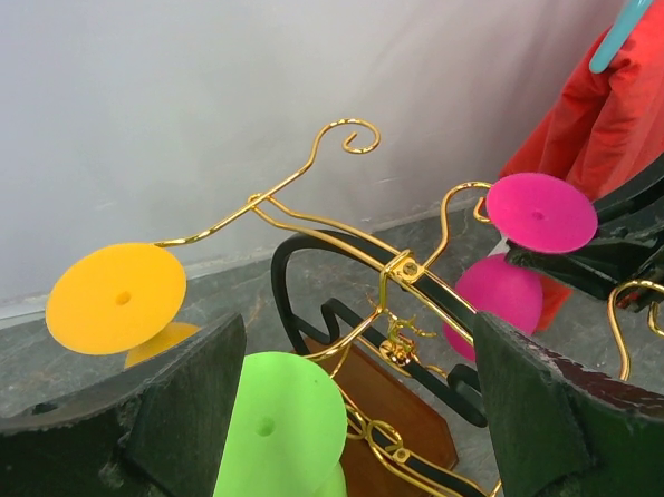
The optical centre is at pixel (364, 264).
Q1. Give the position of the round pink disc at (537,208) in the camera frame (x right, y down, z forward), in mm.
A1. (120, -38, 300)

